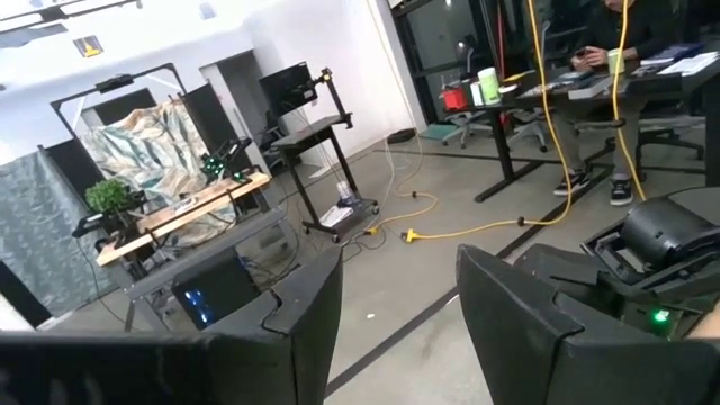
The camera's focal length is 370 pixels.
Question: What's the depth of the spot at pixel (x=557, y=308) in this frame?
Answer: 68 millimeters

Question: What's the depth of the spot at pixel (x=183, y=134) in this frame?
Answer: 3458 millimeters

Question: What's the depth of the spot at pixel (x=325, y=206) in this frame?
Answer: 3940 millimeters

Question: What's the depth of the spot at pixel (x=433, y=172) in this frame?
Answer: 4101 millimeters

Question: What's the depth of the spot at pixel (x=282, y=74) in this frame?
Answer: 3044 millimeters

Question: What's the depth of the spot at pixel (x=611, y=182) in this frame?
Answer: 2546 millimeters

